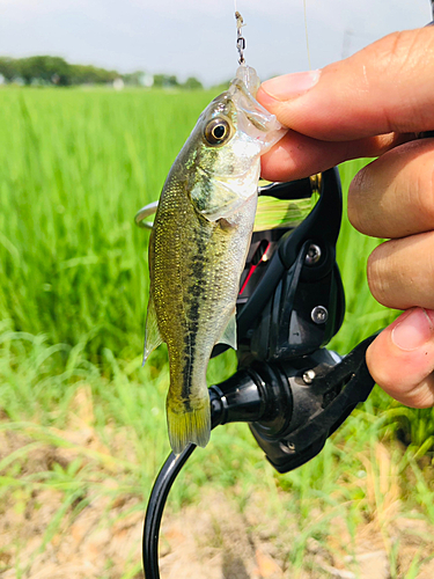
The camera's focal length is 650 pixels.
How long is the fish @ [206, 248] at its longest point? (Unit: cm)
10.3
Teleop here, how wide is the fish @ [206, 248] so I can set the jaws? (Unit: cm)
2.5
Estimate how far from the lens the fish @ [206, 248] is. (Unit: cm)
16.7
